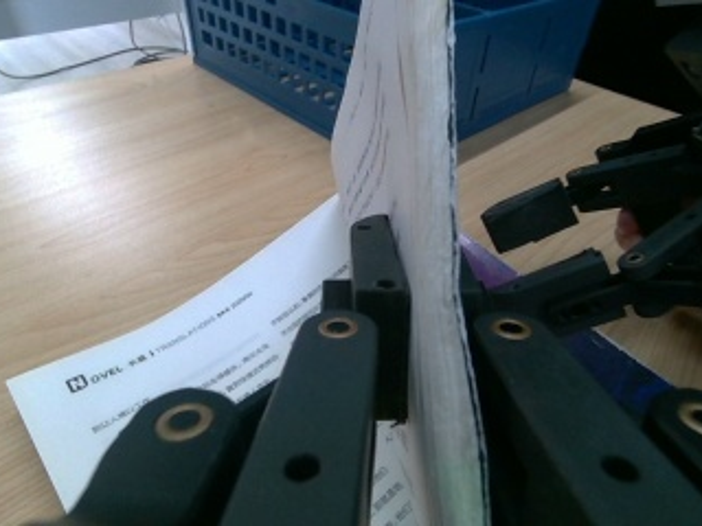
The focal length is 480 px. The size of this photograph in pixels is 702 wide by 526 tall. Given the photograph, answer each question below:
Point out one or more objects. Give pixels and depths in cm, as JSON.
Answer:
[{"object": "white printed sheet", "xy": [196, 351], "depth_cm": 20.1}]

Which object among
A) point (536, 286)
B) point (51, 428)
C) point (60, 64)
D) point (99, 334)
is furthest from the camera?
point (60, 64)

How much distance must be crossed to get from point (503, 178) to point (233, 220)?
17.9 cm

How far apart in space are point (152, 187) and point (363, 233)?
9.05 inches

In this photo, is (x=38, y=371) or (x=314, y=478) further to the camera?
(x=38, y=371)

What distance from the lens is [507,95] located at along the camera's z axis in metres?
0.370

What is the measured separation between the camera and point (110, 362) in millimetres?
194

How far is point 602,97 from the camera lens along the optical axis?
1.427 feet

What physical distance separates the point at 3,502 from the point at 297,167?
0.748 ft

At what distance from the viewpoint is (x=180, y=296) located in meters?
0.227

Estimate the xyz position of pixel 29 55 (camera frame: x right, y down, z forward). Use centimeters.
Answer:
(-127.0, -82.0, 191.1)

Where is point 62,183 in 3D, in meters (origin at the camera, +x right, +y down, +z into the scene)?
(-0.175, -0.049, 0.293)

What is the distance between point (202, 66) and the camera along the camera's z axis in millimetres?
440

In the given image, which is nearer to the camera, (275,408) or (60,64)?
(275,408)

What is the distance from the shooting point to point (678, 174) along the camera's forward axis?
0.178 meters

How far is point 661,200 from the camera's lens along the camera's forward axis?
0.626ft

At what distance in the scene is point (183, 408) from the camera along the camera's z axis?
0.063 meters

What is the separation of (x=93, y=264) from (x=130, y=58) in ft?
6.994
